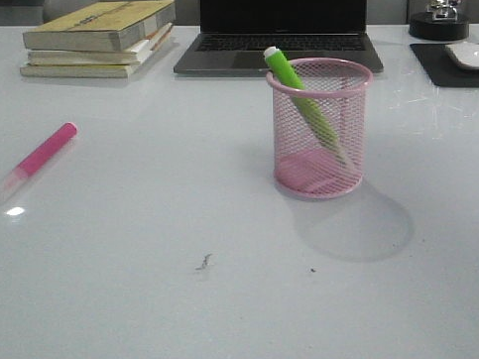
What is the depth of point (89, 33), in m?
0.681
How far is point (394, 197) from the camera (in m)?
0.417
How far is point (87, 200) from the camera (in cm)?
41.4
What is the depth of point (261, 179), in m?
0.444
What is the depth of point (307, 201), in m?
0.411
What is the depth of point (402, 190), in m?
0.424
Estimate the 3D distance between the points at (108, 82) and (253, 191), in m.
0.371
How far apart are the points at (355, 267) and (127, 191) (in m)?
0.213
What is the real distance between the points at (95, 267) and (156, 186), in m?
0.105
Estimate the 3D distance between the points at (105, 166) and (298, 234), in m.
0.212
